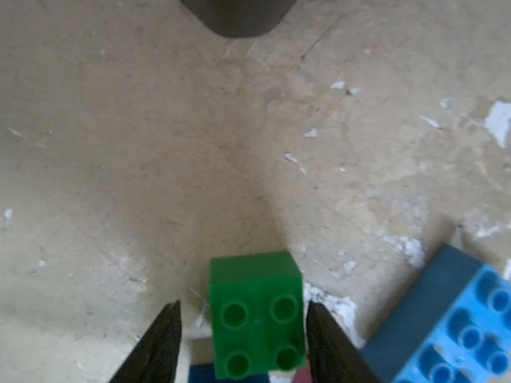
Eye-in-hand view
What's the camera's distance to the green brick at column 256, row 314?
90 millimetres.

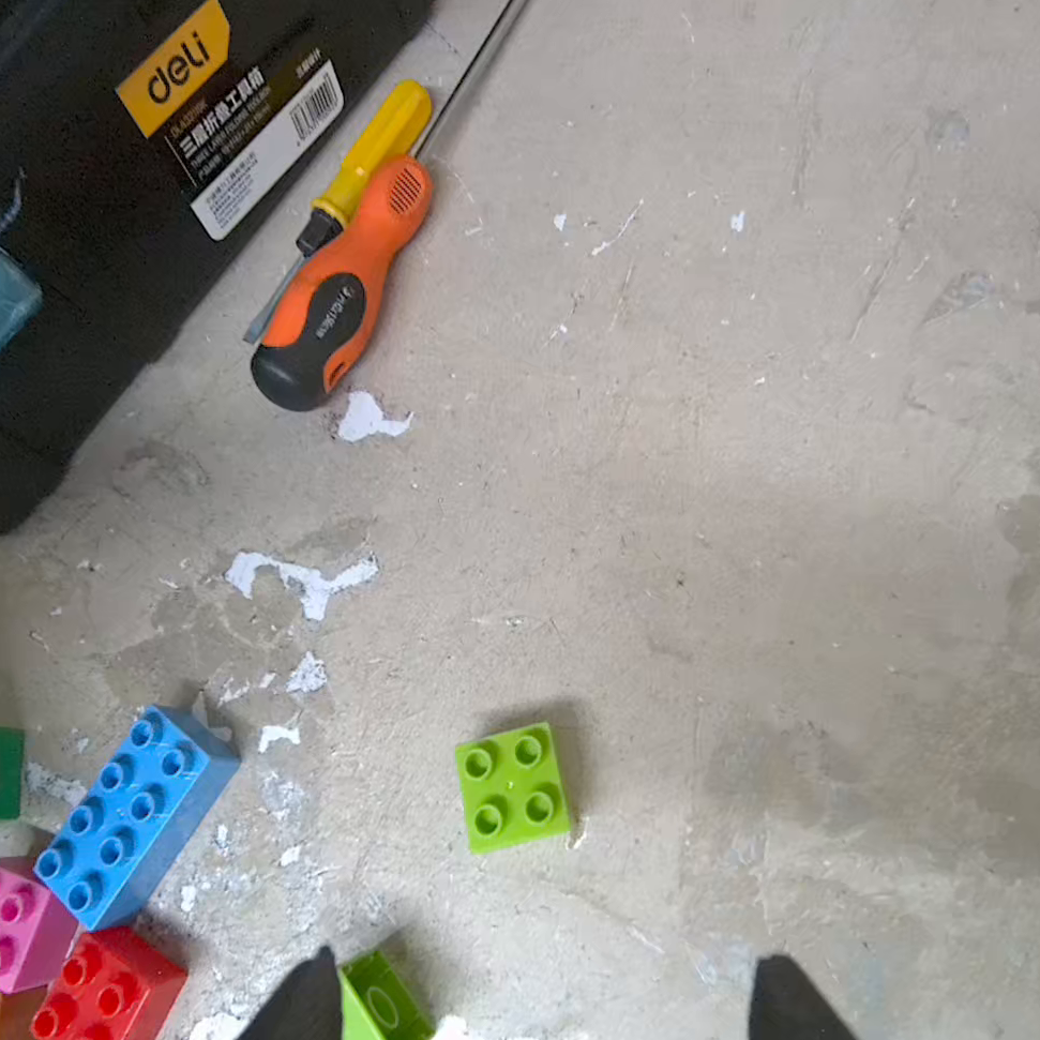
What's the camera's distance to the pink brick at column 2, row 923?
240 millimetres.

